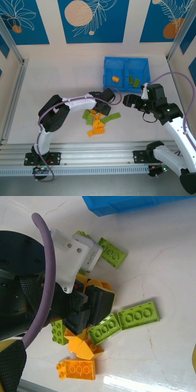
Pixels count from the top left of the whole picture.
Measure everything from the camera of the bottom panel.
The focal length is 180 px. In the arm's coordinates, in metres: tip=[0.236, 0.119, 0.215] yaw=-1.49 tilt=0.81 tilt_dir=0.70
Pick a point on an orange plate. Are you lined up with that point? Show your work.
Orange plate: at (78, 369)
Where the gripper would land, going straight down: (180, 326)
Error right in the image ≈ -0.174 m
Error up in the image ≈ -0.082 m
Image right, in the arm's axes = (cos(yaw), sin(yaw)) = (cos(-1.49), sin(-1.49)) = (0.081, -0.997)
Image up, in the arm's axes = (-sin(yaw), cos(yaw)) = (0.997, 0.081)
Move = error right × image right + error up × image up = -0.174 × (0.081, -0.997) + (-0.082) × (0.997, 0.081) = (-0.096, 0.167) m
Target = tip + move = (0.236, 0.119) + (-0.096, 0.167) = (0.140, 0.286) m
Distance to move = √((-0.096)² + 0.167²) = 0.193 m
Lined up (within 0.02 m)? 0.193 ≥ 0.02, so no
